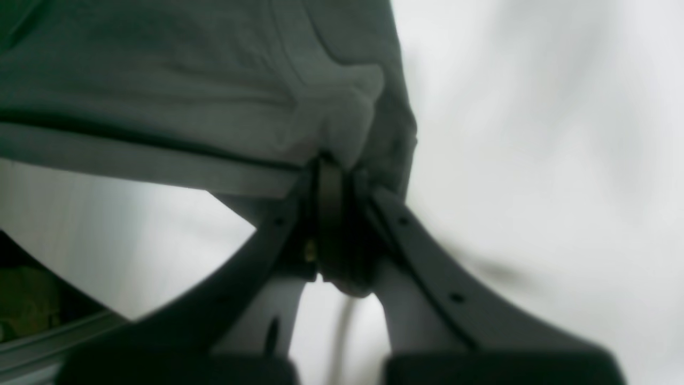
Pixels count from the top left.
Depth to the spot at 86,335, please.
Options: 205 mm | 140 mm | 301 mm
301 mm
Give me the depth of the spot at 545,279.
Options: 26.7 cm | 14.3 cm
14.3 cm
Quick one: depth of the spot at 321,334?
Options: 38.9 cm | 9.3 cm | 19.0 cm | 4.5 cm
19.0 cm
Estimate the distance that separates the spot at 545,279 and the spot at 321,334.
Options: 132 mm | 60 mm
132 mm
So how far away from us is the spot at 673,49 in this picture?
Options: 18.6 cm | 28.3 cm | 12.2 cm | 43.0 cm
12.2 cm
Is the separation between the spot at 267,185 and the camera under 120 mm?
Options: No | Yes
No
